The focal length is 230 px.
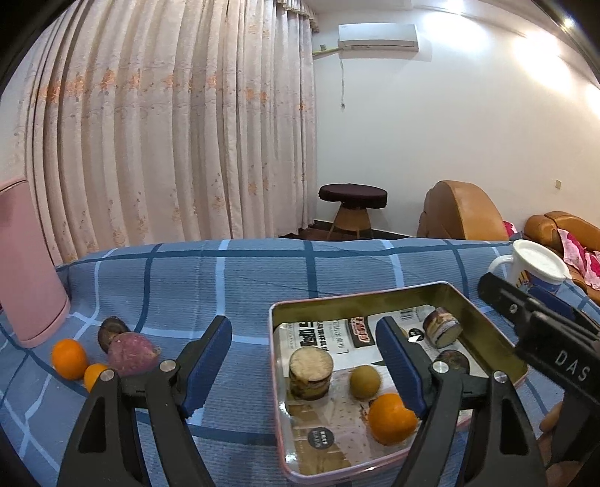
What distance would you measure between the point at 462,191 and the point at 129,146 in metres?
1.71

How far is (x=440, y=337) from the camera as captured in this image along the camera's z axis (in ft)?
0.60

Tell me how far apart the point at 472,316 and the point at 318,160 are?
8.142 ft

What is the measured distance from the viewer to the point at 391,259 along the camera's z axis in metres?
0.27

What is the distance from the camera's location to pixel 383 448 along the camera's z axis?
0.11m

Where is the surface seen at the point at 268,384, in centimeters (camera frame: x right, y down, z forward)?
(-2.8, 10.6, 17.2)

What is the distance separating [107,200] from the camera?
2.211 ft

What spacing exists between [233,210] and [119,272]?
1245mm

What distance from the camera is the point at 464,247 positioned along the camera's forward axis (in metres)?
0.28

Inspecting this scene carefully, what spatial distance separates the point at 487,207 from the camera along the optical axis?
36.12 inches

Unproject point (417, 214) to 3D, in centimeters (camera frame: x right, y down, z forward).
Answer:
(123.1, -46.6, 221.1)

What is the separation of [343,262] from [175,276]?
20.4cm

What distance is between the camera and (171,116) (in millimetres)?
826

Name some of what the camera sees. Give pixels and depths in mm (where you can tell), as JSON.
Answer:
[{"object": "dark round fruit", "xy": [111, 332], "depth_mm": 169}, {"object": "reddish-purple fruit", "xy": [129, 354], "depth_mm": 137}, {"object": "small round yellow-brown fruit", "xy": [365, 381], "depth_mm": 149}, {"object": "pink container", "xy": [28, 270]}]

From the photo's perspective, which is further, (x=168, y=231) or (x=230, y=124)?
(x=230, y=124)

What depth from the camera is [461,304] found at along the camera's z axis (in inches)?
7.87

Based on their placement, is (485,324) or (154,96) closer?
(485,324)

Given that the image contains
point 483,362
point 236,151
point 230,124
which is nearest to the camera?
point 483,362
